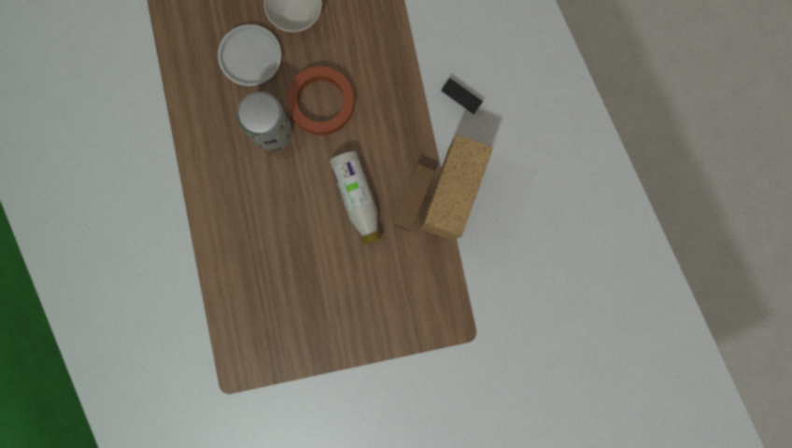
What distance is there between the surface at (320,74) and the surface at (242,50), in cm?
14.0
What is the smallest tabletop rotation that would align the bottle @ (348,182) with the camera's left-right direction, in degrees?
71
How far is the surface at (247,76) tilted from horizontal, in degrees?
0
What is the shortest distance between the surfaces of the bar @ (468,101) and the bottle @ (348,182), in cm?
17.7
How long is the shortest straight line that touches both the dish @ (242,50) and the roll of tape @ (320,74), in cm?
3.3
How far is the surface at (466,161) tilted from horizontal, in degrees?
0
